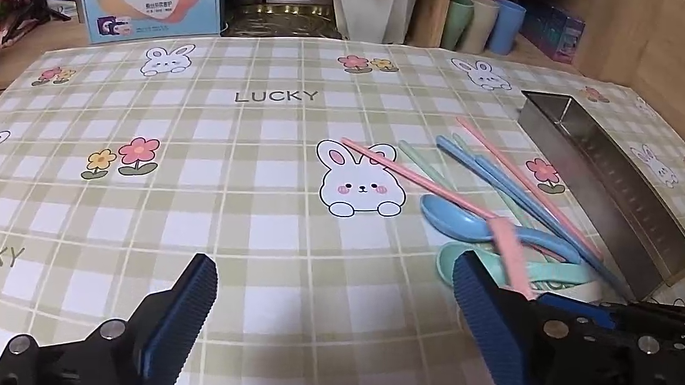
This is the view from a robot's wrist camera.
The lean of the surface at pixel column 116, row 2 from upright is 1°.
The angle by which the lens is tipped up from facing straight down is 45°.
